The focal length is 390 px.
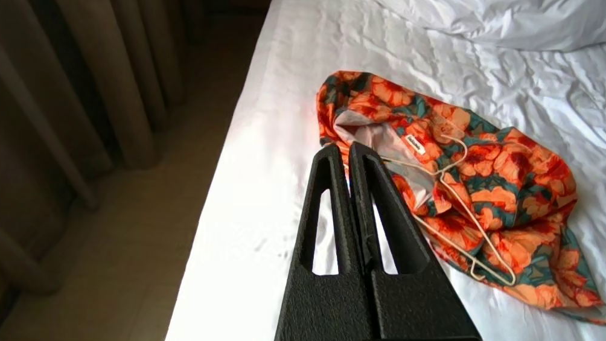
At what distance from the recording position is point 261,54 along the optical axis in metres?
1.024

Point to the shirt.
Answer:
[503, 193]

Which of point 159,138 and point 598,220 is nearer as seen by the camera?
point 598,220

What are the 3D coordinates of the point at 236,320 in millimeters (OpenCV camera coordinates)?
(-99, 221, 577)

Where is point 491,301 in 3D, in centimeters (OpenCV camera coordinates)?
(29.3, 20.4, 60.2)

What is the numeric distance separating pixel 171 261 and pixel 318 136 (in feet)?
2.452

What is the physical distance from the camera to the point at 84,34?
3.207ft

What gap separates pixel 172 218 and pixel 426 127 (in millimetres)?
951

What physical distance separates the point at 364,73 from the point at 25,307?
1190 millimetres

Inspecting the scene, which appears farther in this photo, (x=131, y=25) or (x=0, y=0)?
(x=131, y=25)

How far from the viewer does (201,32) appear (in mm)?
2034

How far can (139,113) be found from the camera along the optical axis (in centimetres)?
128.0

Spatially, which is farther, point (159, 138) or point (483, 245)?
point (159, 138)

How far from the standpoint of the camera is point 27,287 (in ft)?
3.833

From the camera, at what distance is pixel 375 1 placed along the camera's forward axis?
120.0 centimetres

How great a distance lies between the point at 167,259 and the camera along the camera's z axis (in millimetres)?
1289

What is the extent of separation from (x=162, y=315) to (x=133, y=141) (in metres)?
0.589

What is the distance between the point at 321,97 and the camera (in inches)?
32.81
